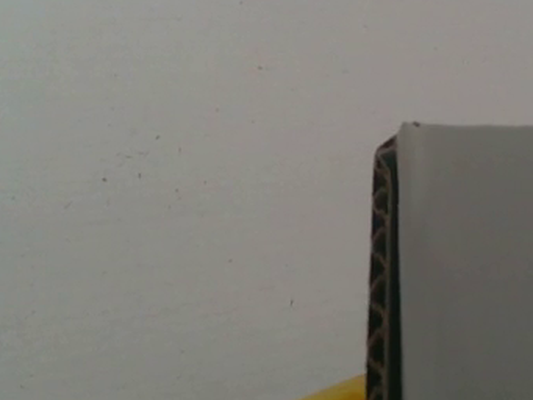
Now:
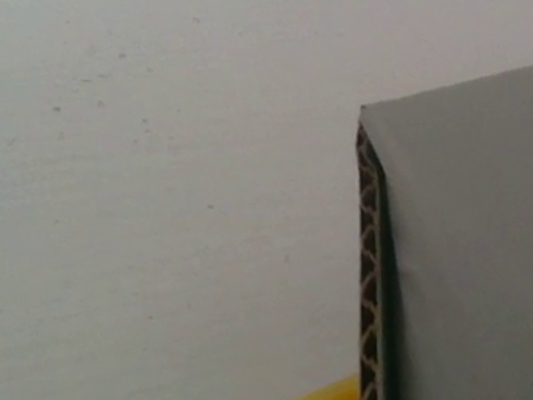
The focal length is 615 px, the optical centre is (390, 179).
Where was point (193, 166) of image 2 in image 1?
[215, 228]
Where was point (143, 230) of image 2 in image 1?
[176, 280]
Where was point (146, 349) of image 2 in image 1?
[179, 379]
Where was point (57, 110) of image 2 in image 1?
[103, 180]
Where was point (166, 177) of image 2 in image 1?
[194, 237]
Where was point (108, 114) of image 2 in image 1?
[146, 184]
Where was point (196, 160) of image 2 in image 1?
[218, 223]
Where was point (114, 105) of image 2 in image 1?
[151, 177]
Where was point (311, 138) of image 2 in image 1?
[309, 206]
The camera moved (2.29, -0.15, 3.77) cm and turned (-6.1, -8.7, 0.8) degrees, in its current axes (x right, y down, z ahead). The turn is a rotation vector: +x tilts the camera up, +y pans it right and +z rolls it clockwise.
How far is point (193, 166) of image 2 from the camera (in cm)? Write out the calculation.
In image 1: (215, 228)
Lens distortion: small
Corrected for the turn = (215, 228) rotated by (6.1, 8.7, -0.8) degrees = (313, 164)
Disparity in x = 313 - 193 = 120 px
Pixels from centre = 313 - 390 = -77 px
Depth = (focal length * move right - pixels from centre * move ahead) / disparity = (615 * 2.29 - (-77) * 3.77) / 120 = (1408.35 - (-290.29)) / 120 = 1698.64 / 120 = 14.2 cm
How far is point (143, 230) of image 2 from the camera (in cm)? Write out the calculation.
In image 1: (176, 280)
Lens distortion: small
Corrected for the turn = (176, 280) rotated by (6.1, 8.7, -0.8) degrees = (279, 213)
Disparity in x = 279 - 143 = 136 px
Pixels from centre = 279 - 390 = -111 px
Depth = (focal length * move right - pixels from centre * move ahead) / disparity = (615 * 2.29 - (-111) * 3.77) / 136 = (1408.35 - (-418.47)) / 136 = 1826.82 / 136 = 13.4 cm
